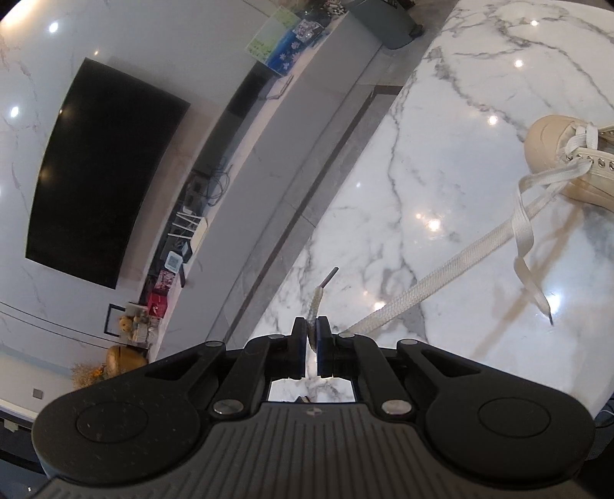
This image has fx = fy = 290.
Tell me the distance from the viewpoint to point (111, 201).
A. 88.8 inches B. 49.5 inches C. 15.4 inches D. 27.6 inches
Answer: B. 49.5 inches
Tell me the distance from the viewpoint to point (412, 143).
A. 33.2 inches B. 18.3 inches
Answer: B. 18.3 inches
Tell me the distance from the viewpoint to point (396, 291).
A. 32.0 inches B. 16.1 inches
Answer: B. 16.1 inches
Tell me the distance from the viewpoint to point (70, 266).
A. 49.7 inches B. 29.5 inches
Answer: A. 49.7 inches
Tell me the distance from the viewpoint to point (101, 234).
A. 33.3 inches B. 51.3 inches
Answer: B. 51.3 inches
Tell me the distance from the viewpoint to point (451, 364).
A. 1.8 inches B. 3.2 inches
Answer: B. 3.2 inches
